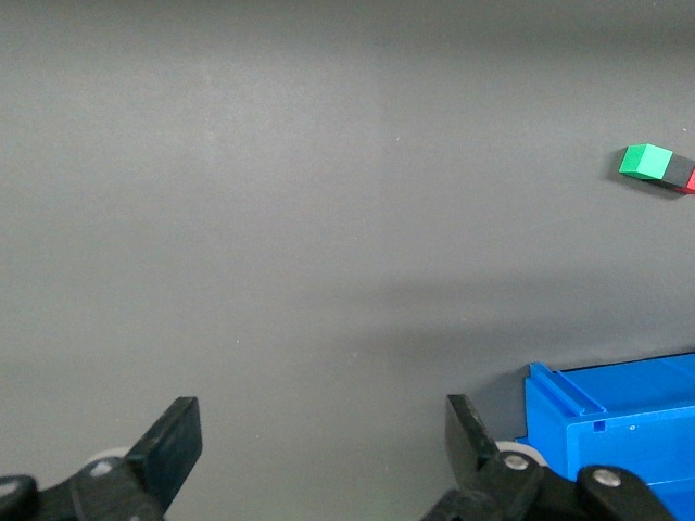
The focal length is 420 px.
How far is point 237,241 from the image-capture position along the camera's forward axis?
1.789ft

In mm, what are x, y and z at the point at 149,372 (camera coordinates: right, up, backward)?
(-277, -148, -574)

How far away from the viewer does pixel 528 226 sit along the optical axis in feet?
1.819

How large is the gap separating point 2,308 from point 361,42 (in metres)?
0.574

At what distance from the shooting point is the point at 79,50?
49.4 cm

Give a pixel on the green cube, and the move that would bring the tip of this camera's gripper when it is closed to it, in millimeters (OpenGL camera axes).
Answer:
(647, 162), offset (372, 188, -343)

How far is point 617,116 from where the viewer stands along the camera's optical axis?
53.1cm

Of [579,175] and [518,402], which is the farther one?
[518,402]

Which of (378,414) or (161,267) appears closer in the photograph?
(161,267)

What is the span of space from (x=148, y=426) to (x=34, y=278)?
24.9 centimetres

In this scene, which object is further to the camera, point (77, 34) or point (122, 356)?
point (122, 356)

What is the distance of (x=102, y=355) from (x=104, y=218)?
187 mm

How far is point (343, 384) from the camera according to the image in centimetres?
58.9

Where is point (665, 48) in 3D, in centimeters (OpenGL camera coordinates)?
(38.8, 26.8, -51.7)

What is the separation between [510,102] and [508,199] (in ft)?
0.393

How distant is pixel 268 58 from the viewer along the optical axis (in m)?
0.503

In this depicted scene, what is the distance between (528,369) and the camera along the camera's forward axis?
59.3 centimetres

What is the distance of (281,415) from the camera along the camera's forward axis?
594mm
